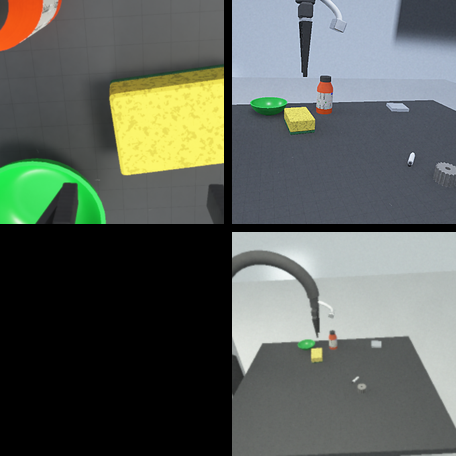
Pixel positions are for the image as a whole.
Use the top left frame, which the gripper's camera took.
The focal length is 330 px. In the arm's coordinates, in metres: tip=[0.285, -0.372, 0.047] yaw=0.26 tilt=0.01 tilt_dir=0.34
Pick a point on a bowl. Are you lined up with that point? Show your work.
Bowl: at (25, 200)
Where the gripper would land: (130, 108)
Gap right in the picture ≈ -0.076 m
Gap up in the picture ≈ -0.087 m
Picture right, in the arm's axes = (cos(yaw), sin(yaw)) = (cos(0.26), sin(0.26)) = (0.966, 0.257)
Picture up, in the arm's axes = (-sin(yaw), cos(yaw)) = (-0.257, 0.966)
Move = gap right × picture right + gap up × picture up = -0.076 × (0.966, 0.257) + (-0.087) × (-0.257, 0.966) = (-0.051, -0.104) m
Goal = tip + move = (0.285, -0.372) + (-0.051, -0.104) = (0.234, -0.476) m
Length of the move = √((-0.051)² + (-0.104)²) = 0.116 m
Lined up (within 0.02 m)? 0.116 ≥ 0.02, so no
